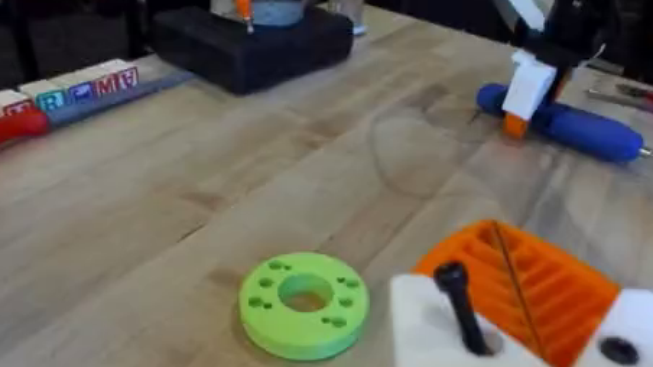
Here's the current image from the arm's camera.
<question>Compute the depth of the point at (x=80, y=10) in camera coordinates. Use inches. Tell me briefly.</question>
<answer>The point at (x=80, y=10) is at a depth of 135.8 in.</answer>
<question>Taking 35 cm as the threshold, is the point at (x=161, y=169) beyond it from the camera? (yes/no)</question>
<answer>yes</answer>
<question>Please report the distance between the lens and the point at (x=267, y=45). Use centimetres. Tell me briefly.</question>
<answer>The z-distance from the camera to the point at (x=267, y=45) is 66.2 cm.</answer>
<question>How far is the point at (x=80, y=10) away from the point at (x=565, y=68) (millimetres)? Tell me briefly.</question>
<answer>The point at (x=80, y=10) and the point at (x=565, y=68) are 3509 mm apart.</answer>
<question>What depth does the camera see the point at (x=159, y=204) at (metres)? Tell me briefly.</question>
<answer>From the viewpoint of this photo, the point at (x=159, y=204) is 0.468 m away.</answer>
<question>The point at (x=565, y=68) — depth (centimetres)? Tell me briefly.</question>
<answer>The point at (x=565, y=68) has a depth from the camera of 58.4 cm.</answer>
